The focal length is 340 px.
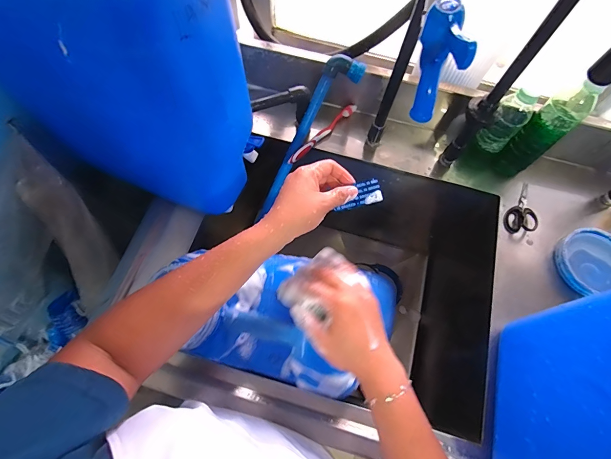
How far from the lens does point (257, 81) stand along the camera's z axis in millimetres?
697

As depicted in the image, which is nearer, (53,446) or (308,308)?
(53,446)

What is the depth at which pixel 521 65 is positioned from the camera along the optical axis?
1.492 feet

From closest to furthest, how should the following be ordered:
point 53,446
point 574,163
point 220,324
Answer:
1. point 53,446
2. point 220,324
3. point 574,163

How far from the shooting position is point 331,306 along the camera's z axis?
370 mm

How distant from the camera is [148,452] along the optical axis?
0.804ft

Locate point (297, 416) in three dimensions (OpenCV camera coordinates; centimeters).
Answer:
(-1.1, 27.7, 50.2)

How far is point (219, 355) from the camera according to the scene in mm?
481

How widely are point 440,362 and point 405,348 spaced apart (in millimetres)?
93

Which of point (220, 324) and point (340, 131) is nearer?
point (220, 324)

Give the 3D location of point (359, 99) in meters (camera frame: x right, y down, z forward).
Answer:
(0.113, -0.271, 0.705)

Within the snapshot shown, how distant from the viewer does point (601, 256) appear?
1.919ft

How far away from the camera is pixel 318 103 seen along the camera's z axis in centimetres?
63.1

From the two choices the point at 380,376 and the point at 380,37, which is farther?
the point at 380,37

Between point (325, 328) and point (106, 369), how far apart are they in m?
0.219

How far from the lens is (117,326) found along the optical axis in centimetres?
33.3

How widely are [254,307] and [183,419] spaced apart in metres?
0.212

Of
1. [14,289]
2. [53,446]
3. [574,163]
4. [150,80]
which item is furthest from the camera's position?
[574,163]

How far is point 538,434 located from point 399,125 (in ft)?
1.851

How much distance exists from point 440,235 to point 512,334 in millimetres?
456

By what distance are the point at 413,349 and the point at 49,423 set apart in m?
0.791

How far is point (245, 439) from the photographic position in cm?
31.1

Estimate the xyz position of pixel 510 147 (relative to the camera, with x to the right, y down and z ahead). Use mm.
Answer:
(378, -151, 624)
